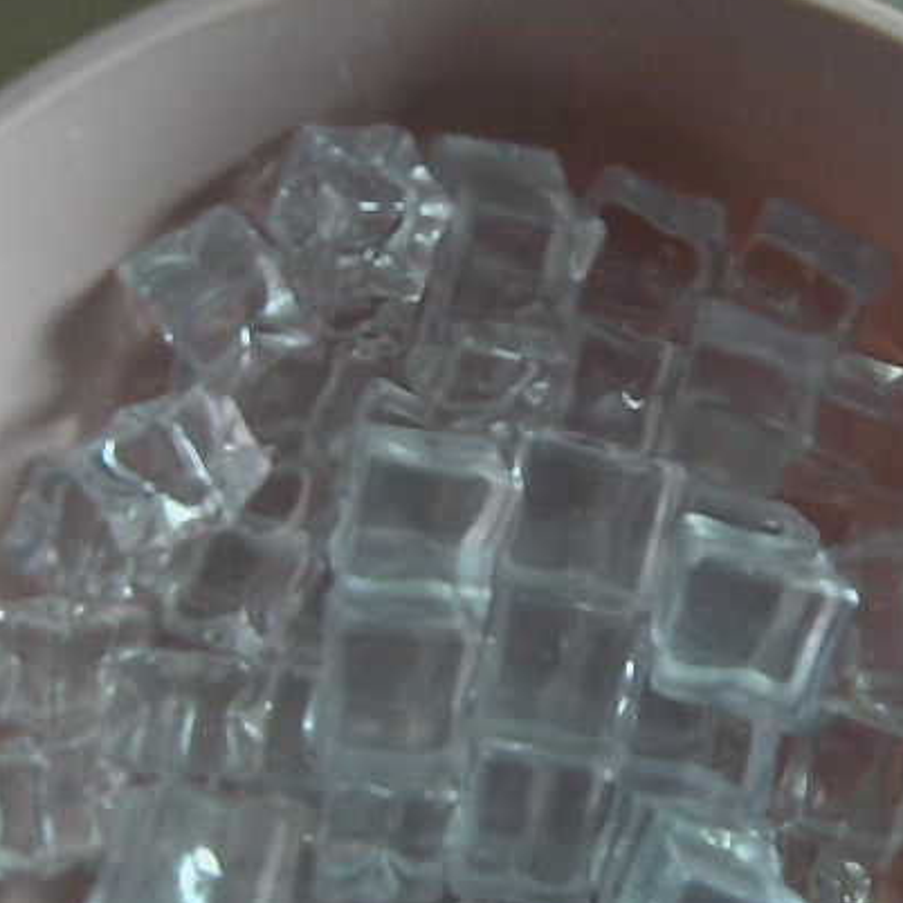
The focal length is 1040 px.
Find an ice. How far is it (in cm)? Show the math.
Pixel: (37, 650)
Endpoints: (50, 734), (65, 600)
Size in the image = sqrt((65 - 50)**2 + (734 - 600)**2) = 135 px
Physical size ~ 2.0 cm
Distance = focal length * physical size / size in the image = 1040 * 2.0 / 135 = 15.4 cm
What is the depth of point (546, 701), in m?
0.160
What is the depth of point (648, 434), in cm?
16.3
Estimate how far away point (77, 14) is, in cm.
19.2
